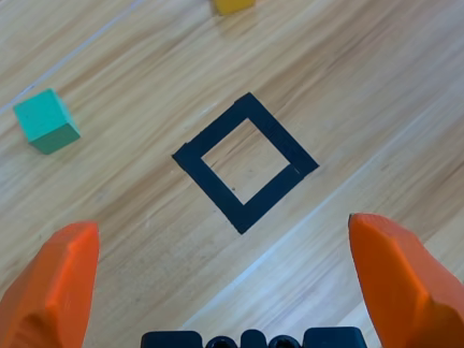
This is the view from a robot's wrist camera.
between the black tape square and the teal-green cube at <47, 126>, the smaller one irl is the teal-green cube.
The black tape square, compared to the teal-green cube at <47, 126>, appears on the right side in the image.
